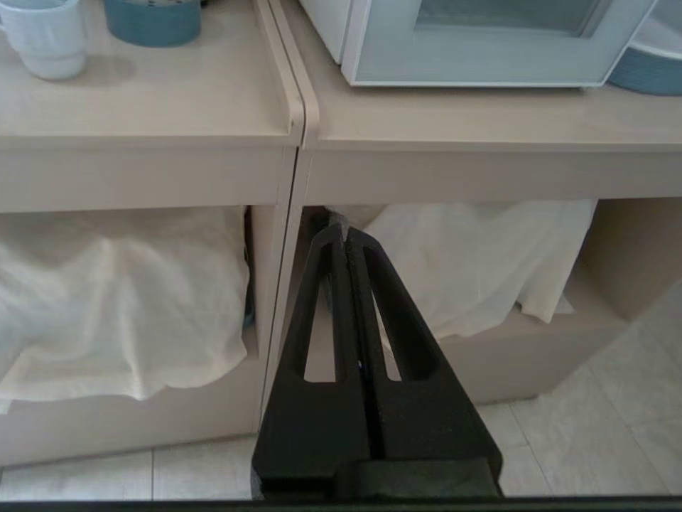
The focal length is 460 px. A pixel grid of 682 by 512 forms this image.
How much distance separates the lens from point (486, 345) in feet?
3.354

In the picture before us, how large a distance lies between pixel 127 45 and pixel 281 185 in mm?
261

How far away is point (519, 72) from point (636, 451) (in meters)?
1.263

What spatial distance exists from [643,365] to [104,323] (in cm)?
161.5

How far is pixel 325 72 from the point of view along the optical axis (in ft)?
1.939

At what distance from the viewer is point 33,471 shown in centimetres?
98.2

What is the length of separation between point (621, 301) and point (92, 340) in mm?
1121

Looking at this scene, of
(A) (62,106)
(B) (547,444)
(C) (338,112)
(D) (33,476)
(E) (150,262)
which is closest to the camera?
(A) (62,106)

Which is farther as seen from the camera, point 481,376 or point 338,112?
point 481,376

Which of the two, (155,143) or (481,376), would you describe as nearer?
(155,143)

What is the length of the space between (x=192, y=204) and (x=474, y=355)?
0.748 meters

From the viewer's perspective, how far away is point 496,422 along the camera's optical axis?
135.0 centimetres

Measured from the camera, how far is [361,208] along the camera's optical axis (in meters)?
0.809

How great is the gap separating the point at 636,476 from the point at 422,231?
107.7cm

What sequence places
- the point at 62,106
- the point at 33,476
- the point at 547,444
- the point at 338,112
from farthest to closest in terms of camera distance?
the point at 547,444 → the point at 33,476 → the point at 338,112 → the point at 62,106

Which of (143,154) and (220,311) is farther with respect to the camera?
(220,311)

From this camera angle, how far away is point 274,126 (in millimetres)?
492

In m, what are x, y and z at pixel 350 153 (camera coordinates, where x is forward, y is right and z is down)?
(0.527, 0.010, -0.116)

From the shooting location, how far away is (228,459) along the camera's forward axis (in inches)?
42.70

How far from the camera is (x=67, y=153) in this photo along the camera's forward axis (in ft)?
1.434

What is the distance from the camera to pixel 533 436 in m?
1.351

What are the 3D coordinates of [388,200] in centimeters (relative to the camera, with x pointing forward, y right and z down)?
(60.6, 6.0, -7.2)

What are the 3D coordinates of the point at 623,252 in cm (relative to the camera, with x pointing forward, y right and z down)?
(110.7, 64.0, -0.8)
